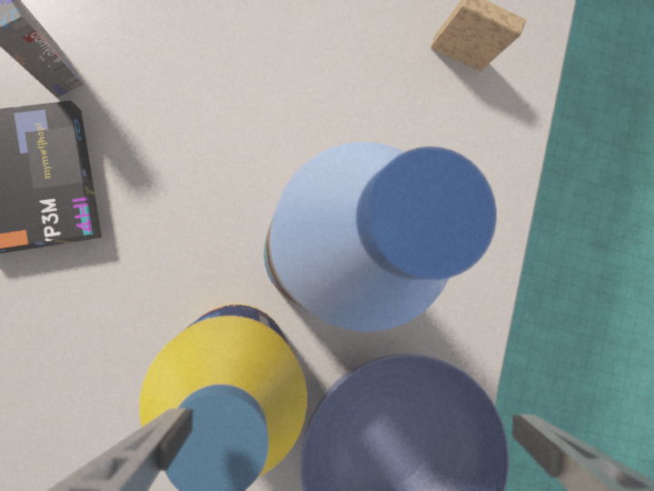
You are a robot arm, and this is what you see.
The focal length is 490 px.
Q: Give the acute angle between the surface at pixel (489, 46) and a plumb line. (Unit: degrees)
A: 0
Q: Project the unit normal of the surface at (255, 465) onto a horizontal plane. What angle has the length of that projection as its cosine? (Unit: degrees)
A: 90
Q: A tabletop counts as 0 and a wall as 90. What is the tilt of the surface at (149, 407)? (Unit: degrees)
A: 60
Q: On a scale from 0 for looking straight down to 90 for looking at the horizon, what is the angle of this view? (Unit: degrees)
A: 9
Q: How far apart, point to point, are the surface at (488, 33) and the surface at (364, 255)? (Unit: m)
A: 0.23
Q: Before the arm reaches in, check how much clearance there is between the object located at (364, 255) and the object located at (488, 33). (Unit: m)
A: 0.13
